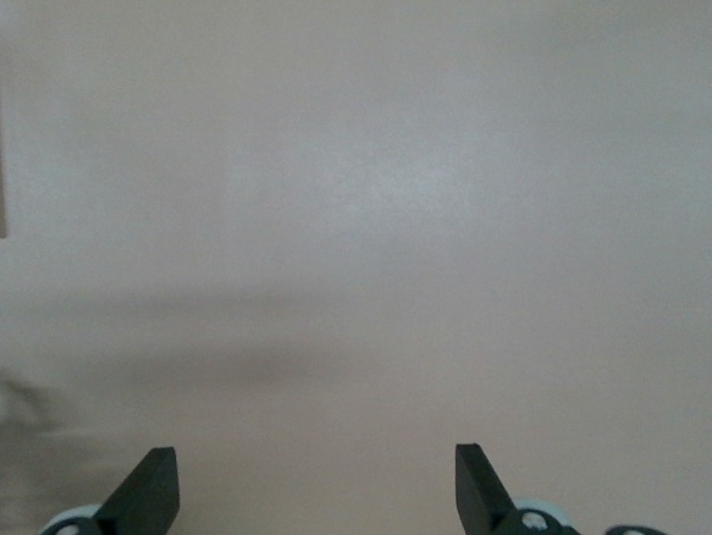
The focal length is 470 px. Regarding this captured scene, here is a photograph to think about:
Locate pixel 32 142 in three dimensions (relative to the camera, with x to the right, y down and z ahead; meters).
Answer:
(-0.421, -0.163, 0.606)

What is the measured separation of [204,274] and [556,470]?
22.95 inches

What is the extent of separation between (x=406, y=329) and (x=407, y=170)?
217 mm

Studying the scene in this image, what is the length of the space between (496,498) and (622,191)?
0.659 m

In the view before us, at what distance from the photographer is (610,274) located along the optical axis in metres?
0.669

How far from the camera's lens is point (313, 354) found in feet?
2.148

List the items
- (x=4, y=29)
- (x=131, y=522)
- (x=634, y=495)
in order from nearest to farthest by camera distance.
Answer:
(x=131, y=522) < (x=4, y=29) < (x=634, y=495)

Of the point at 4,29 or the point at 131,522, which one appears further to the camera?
the point at 4,29

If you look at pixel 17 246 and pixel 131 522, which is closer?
pixel 131 522

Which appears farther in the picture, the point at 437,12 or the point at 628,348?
the point at 628,348

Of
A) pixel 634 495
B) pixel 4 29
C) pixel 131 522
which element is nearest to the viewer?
pixel 131 522

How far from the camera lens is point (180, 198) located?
0.624m

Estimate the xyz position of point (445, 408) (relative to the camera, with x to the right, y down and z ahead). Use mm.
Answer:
(127, 202, 673)

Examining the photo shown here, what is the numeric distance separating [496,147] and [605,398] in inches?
15.64

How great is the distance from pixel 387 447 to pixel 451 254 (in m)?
0.290

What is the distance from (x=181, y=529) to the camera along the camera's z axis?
0.666 metres

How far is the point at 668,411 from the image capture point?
0.694 meters

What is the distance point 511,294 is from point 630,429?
0.910 feet

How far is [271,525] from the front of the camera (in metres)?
0.674

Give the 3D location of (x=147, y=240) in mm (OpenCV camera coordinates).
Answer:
(-279, -37, 627)

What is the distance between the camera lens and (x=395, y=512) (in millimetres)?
683

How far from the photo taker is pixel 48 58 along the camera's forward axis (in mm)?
598

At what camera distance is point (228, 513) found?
2.193ft
